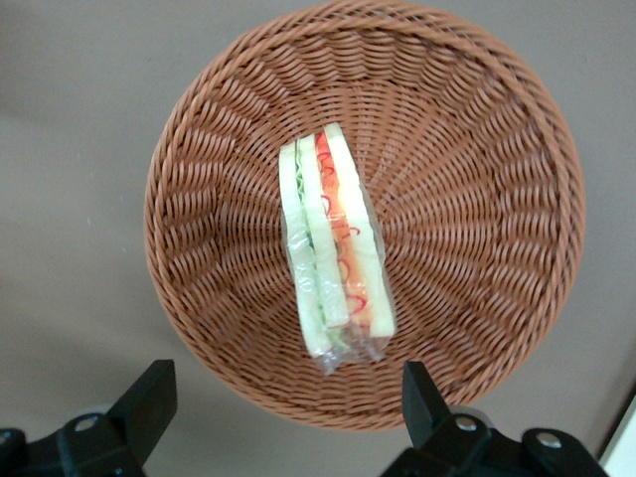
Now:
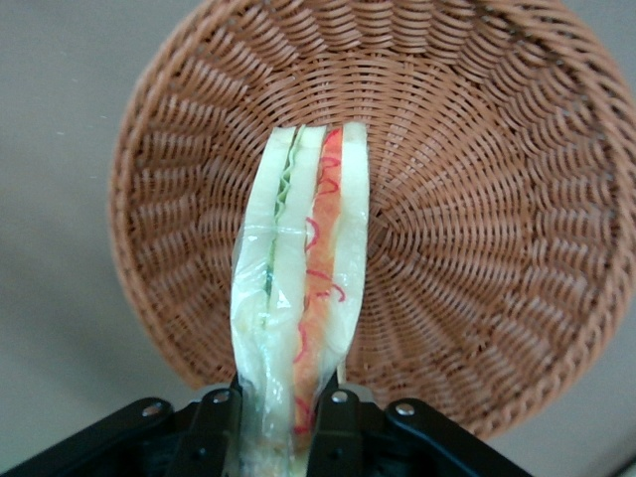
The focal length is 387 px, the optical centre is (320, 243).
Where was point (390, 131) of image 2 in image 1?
[357, 142]
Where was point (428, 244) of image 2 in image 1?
[415, 223]
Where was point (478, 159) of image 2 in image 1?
[433, 144]
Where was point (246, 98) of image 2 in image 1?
[236, 149]
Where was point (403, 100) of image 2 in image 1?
[361, 116]
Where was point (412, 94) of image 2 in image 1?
[367, 109]
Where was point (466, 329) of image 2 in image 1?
[469, 286]
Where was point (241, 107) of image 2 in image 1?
[234, 157]
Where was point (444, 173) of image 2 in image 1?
[410, 162]
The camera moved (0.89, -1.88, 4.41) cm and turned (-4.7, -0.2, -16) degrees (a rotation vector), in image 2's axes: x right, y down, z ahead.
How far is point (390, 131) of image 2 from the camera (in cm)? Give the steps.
Match in image 1: (357, 142)
Lens distortion: small
Without the rotation = (357, 142) rotated by (4.7, 0.2, 16) degrees = (391, 122)
Shift in y = 122 - 131 = -9 px, too small to triangulate
Depth by eye ≈ 23.2 cm
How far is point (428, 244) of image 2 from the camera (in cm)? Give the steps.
Match in image 1: (415, 223)
Lens distortion: small
Without the rotation = (415, 223) rotated by (4.7, 0.2, 16) degrees = (423, 219)
Shift in y = 219 - 244 = -25 px
Pixels from centre = 219 - 243 = -24 px
Depth = (focal length · move down - pixels from centre · move ahead) / shift = (387 · (-1.88) - (-24) · 4.41) / (-25) = (-727.56 - (-105.84)) / (-25) = -621.72 / (-25) = 24.9 cm
